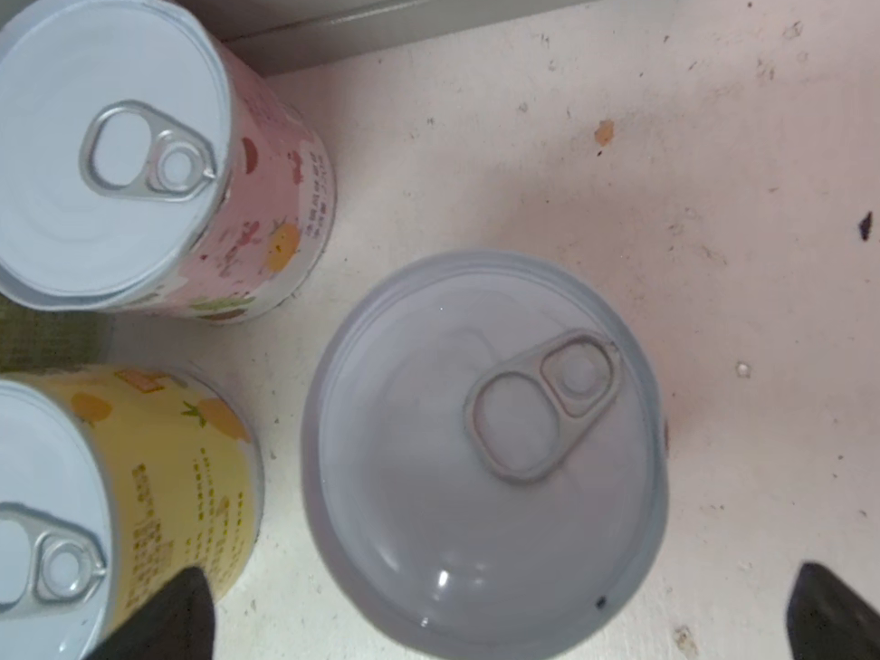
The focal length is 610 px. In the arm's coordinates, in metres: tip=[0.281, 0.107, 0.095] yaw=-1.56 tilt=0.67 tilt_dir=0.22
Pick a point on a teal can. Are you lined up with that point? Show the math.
Teal can: pixel (483, 459)
Going straight down, the gripper lands at: (504, 555)
Gap right in the picture: about -0.004 m
Gap up in the picture: about 0.017 m
Picture right, in the arm's axes = (cos(yaw), sin(yaw)) = (cos(-1.56), sin(-1.56)) = (0.011, -1.000)
Picture up, in the arm's axes = (-sin(yaw), cos(yaw)) = (1.000, 0.011)
Move = gap right * picture right + gap up * picture up = -0.004 * (0.011, -1.000) + 0.017 * (1.000, 0.011) = (0.017, 0.004) m
Target = tip + move = (0.281, 0.107) + (0.017, 0.004) = (0.298, 0.111) m
Distance to move = sqrt(0.017^2 + 0.004^2) = 0.017 m
Lined up (within 0.02 m)? 0.017 < 0.02, so yes
